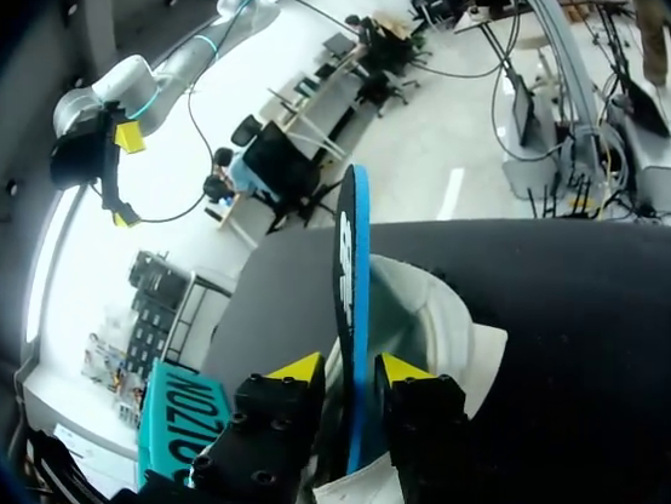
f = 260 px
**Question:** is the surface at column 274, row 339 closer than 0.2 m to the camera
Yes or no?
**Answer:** No.

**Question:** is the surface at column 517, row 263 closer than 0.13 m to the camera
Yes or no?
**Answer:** No.

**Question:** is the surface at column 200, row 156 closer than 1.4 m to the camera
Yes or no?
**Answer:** No.

